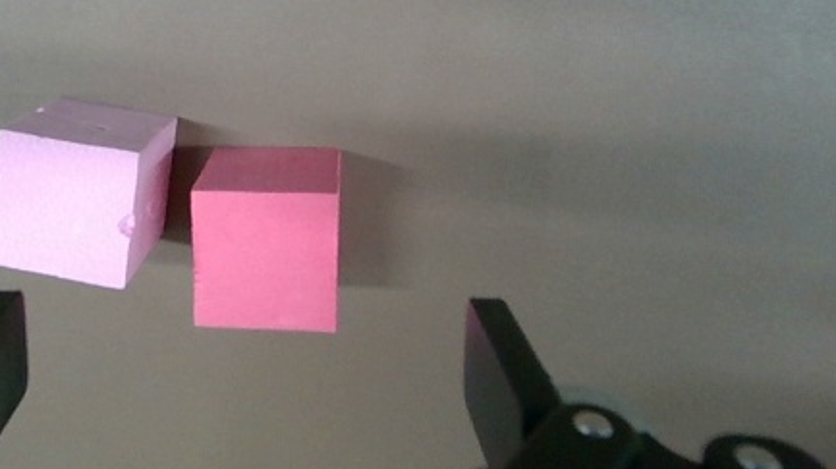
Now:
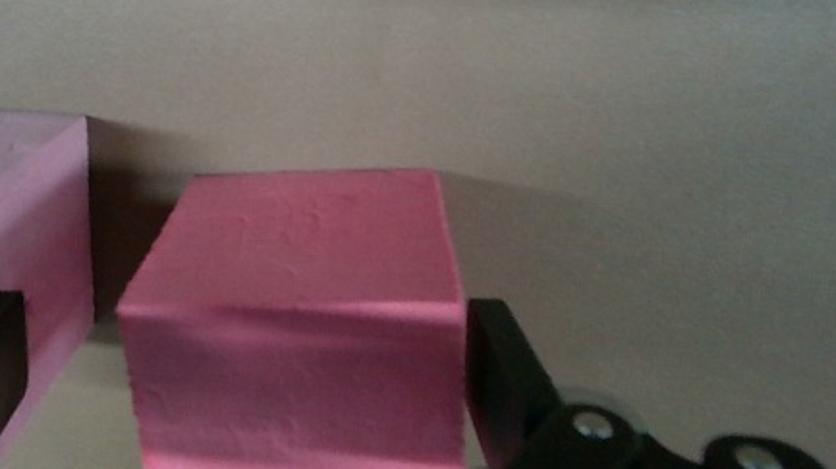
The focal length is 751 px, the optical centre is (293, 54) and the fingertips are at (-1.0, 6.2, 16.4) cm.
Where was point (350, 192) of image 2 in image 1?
[295, 156]
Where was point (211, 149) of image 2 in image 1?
[236, 136]
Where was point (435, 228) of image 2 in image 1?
[333, 169]
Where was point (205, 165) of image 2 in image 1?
[232, 144]
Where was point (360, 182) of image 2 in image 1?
[301, 152]
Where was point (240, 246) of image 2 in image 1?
[244, 173]
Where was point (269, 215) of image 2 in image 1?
[257, 163]
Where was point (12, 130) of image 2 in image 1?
[143, 119]
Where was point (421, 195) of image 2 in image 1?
[330, 158]
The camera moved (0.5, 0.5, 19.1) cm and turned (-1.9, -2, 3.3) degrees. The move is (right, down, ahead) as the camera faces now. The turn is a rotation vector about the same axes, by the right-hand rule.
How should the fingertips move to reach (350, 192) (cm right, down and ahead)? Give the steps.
In image 1: (295, 156)
Lens distortion: small
Without the rotation = (295, 156) rotated by (1.9, 2, -3.3) degrees = (326, 130)
Parallax in y = 130 - 192 = -62 px
Pixels from centre = 130 - 54 = 76 px
Depth = (focal length × move down - pixels from centre × move ahead) / parallax = (751 × 0.5 - 76 × 19.1) / (-62) = (375.5 - 1451.6) / (-62) = -1076.1 / (-62) = 17.4 cm
Right of the camera = (x - centre x) × depth / focal length = (350 - 293) × 17.4 / 751 = 1.3 cm
Down from the camera = (y - centre y) × depth / focal length = (192 - 54) × 17.4 / 751 = 3.2 cm
From the fingertips = (right, down, depth) - fingertips = (1.3, 3.2, 17.4) - (-1.0, 6.2, 16.4) = (2.3, -3.0, 1.0) cm
Would the fingertips close on that exact spot? no
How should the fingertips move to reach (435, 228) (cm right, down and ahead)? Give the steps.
In image 1: (333, 169)
Lens distortion: small
Without the rotation = (333, 169) rotated by (1.9, 2, -3.3) degrees = (365, 141)
Parallax in y = 141 - 228 = -87 px
Pixels from centre = 141 - 54 = 87 px
Depth = (focal length × move down - pixels from centre × move ahead) / parallax = (751 × 0.5 - 87 × 19.1) / (-87) = (375.5 - 1661.7) / (-87) = -1286.2 / (-87) = 14.8 cm
Right of the camera = (x - centre x) × depth / focal length = (435 - 293) × 14.8 / 751 = 2.8 cm
Down from the camera = (y - centre y) × depth / focal length = (228 - 54) × 14.8 / 751 = 3.4 cm
From the fingertips = (right, down, depth) - fingertips = (2.8, 3.4, 14.8) - (-1.0, 6.2, 16.4) = (3.8, -2.8, -1.6) cm
Would the fingertips close on that exact spot? no
